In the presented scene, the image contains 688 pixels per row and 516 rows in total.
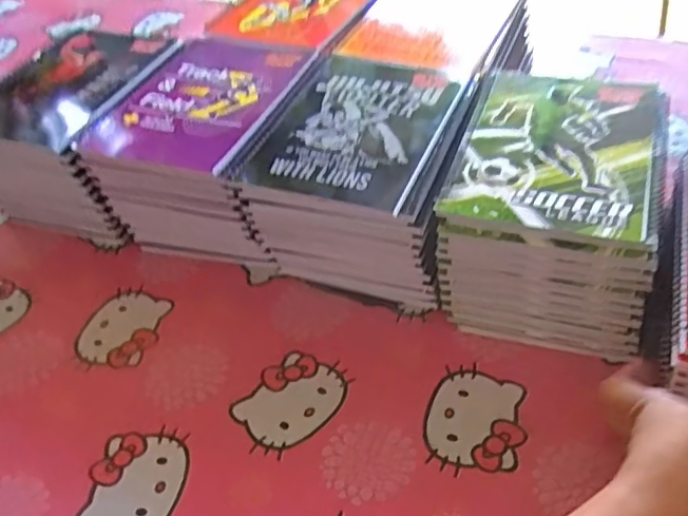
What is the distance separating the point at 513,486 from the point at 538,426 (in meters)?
0.051

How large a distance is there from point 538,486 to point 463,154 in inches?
10.09

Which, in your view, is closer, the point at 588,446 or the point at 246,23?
the point at 588,446

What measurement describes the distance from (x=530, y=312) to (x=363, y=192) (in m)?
0.161

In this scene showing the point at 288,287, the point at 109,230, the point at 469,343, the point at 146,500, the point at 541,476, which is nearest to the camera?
the point at 541,476

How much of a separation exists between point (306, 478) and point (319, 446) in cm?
2.6

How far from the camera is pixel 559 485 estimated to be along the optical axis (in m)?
0.413

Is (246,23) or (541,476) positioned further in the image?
(246,23)

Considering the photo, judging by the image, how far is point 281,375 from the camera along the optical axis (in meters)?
0.521

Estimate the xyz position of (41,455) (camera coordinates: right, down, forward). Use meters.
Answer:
(-0.226, 0.150, 0.503)

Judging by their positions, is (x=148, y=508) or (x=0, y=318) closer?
(x=148, y=508)

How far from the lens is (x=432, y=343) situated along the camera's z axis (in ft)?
1.705

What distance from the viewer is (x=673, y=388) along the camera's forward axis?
394 millimetres

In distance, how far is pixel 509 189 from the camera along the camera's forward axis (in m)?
0.466

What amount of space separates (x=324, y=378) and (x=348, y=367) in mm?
21

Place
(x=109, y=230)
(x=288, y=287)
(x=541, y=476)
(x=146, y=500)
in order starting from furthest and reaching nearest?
(x=109, y=230)
(x=288, y=287)
(x=146, y=500)
(x=541, y=476)

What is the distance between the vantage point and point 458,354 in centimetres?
50.8

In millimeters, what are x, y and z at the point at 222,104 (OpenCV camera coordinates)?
(-110, -142, 608)

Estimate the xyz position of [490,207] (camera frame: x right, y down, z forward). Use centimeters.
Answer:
(10.8, -3.7, 45.5)

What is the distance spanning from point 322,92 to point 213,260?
18.9 centimetres

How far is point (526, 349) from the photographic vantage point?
49.8 centimetres

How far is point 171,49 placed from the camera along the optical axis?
2.282 ft

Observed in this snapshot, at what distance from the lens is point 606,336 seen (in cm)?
47.1
